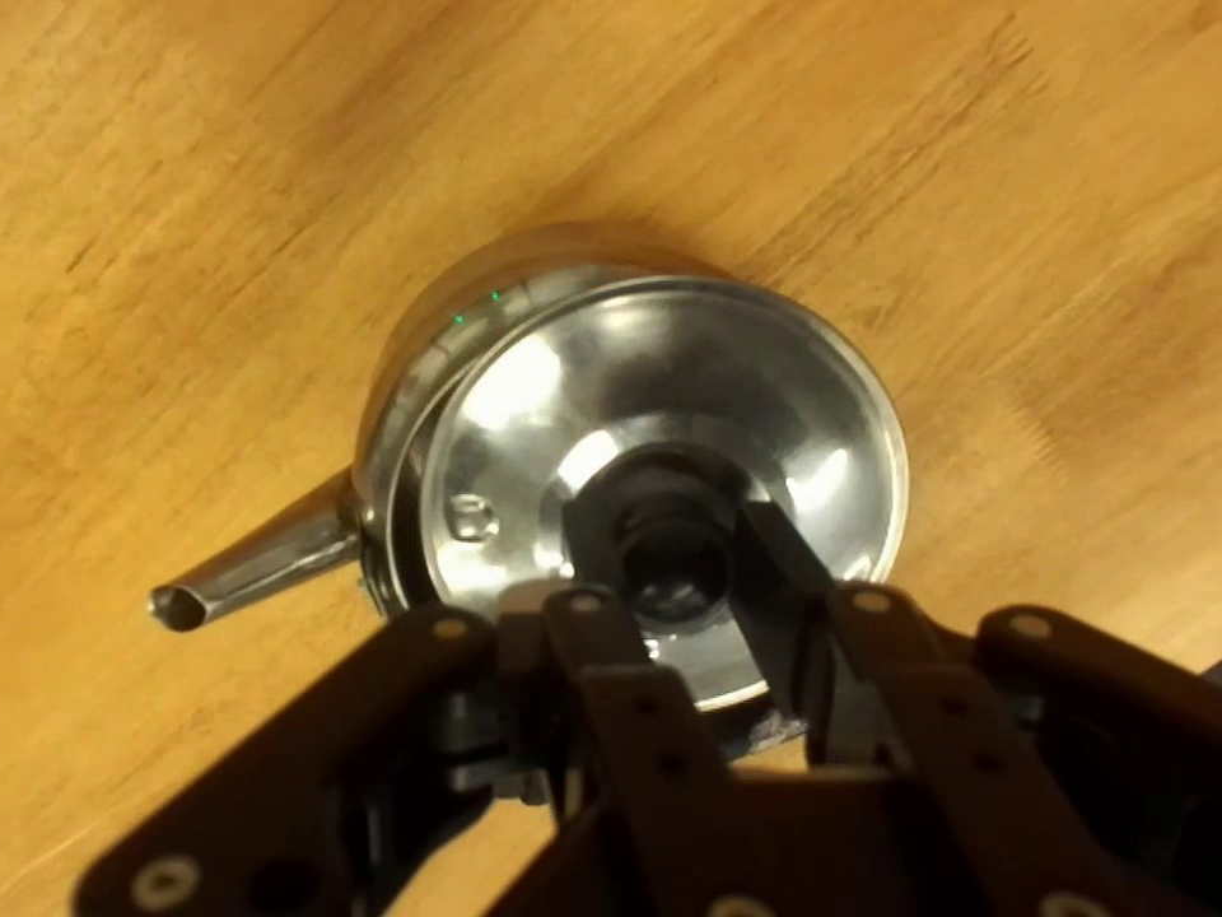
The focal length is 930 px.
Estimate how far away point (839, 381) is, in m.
0.172
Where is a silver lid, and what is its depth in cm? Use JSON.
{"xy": [676, 358], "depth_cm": 17.0}
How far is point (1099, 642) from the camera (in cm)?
11.7
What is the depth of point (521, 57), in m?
0.229
